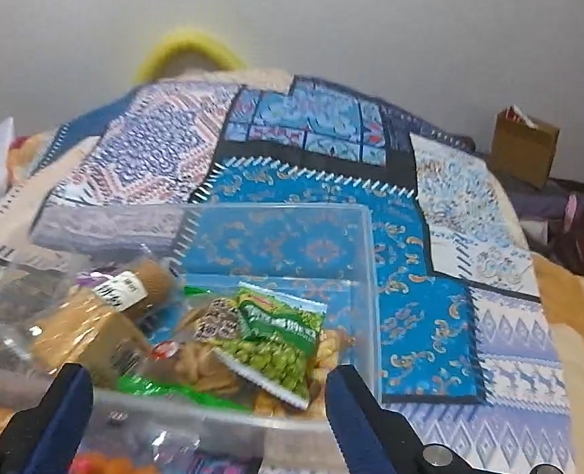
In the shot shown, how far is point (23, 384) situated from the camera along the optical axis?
0.618ft

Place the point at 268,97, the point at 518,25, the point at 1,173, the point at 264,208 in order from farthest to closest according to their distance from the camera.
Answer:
the point at 518,25 > the point at 1,173 > the point at 268,97 > the point at 264,208

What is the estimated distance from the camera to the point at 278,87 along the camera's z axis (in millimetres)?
564

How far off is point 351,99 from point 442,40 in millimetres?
857

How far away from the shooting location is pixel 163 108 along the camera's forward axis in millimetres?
501

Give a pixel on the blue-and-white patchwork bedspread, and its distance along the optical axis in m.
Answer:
(286, 147), 0.464 m

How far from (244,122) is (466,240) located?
0.936 feet

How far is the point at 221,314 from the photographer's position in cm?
25.1

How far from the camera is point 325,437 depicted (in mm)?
185

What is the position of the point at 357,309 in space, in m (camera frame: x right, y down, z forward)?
(0.050, 0.053, 0.309)

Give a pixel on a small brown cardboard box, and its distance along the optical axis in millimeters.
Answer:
[526,142], 1080 millimeters

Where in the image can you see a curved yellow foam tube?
(190, 49)

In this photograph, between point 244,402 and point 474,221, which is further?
point 474,221

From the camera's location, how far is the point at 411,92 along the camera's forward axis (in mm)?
1322

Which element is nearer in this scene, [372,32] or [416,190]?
[416,190]

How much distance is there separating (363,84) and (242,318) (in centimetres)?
123.6

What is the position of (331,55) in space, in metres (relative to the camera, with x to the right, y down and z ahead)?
(0.145, -0.578, 1.250)

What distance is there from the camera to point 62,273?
32.5 cm

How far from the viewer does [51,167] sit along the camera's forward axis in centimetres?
47.6

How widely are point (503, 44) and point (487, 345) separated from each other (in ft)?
4.230
